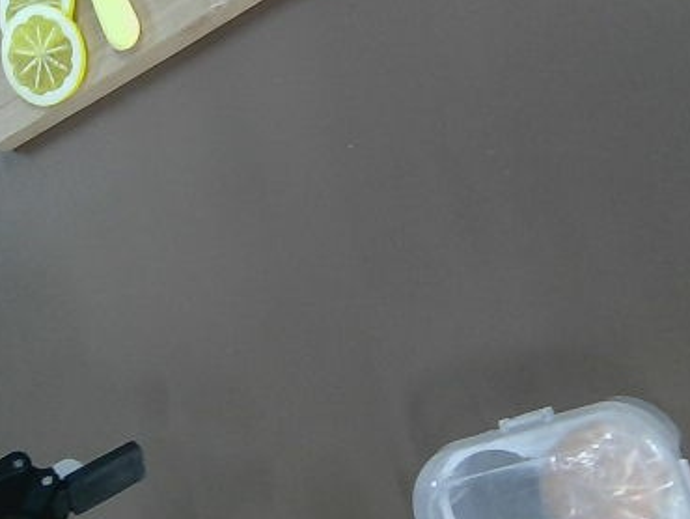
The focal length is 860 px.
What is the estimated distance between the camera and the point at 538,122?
0.389 metres

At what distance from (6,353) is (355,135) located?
0.274 m

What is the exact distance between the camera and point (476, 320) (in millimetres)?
403

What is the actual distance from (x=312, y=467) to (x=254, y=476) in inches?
1.40

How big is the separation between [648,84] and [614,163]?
3.5cm

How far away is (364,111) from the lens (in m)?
0.427

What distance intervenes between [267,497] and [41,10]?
0.299m

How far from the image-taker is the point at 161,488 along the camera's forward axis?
0.483 meters

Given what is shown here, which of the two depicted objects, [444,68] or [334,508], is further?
[334,508]

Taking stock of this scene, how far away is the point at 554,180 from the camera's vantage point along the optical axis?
386 millimetres

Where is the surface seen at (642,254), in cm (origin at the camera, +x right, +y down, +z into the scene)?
(12.4, -0.2, 37.1)

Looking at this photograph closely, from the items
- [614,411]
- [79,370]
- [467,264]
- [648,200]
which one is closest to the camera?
[614,411]

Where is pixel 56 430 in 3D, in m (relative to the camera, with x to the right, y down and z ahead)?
(-0.175, 0.104, 0.518)

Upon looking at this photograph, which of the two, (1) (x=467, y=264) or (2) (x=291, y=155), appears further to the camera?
(2) (x=291, y=155)

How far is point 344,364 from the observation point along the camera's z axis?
1.419ft

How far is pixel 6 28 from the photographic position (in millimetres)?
492

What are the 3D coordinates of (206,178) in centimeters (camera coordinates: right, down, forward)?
(-7.7, -4.5, 47.0)

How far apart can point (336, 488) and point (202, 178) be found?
17.8cm

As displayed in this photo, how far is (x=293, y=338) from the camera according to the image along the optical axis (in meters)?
0.446

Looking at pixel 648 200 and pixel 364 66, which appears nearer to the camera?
pixel 648 200

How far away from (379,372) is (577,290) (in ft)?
0.336

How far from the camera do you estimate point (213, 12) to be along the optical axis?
1.475ft

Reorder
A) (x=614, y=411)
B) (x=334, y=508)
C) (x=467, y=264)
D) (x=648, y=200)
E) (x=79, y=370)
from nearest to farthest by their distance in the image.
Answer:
(x=614, y=411) < (x=648, y=200) < (x=467, y=264) < (x=334, y=508) < (x=79, y=370)
